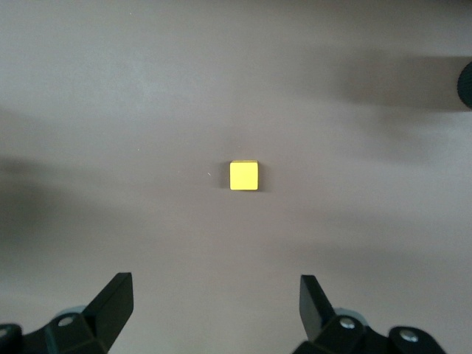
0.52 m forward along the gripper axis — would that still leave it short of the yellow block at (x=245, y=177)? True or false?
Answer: false
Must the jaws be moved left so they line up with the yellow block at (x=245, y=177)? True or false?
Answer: false
